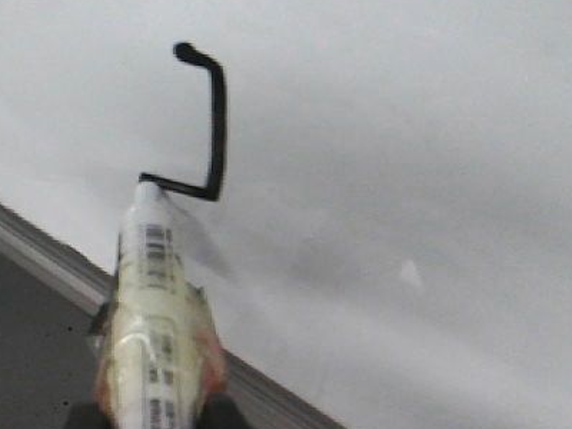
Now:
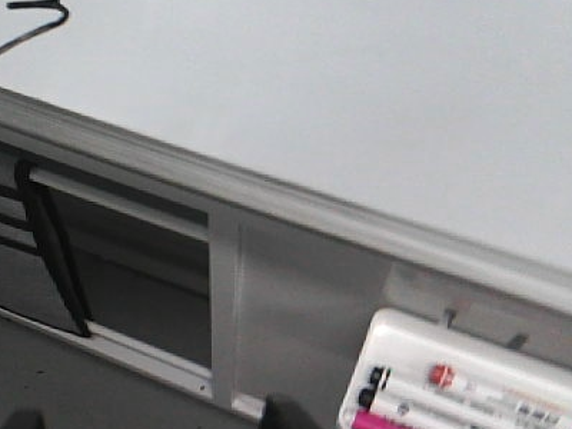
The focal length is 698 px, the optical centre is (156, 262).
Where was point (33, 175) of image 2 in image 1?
hidden
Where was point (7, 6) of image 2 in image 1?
[128, 174]
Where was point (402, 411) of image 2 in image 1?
out of view
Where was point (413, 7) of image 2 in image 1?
out of view
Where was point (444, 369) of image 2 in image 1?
out of view
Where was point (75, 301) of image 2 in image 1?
hidden
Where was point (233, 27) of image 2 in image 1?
out of view
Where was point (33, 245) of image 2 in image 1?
hidden
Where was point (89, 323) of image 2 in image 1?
hidden
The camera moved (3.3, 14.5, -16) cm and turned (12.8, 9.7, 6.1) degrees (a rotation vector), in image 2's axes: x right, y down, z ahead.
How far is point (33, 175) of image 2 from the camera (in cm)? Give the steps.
Same point in image 1: hidden, so can't triangulate
Estimated depth ≈ 48.3 cm
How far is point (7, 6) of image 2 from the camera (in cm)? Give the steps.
Same point in image 1: (128, 174)
Lens distortion: small
Without the rotation = (128, 174) rotated by (-12.8, -9.7, -6.1) degrees = (7, 340)
Disparity in y = 340 - 6 = 334 px
Pixels from centre = 340 - 262 = 78 px
Depth = (focal length · move down - pixels from centre · move ahead) / disparity = (698 · 14.5 - 78 · (-16)) / 334 = (10121 - (-1248)) / 334 = 11369 / 334 = 34.0 cm
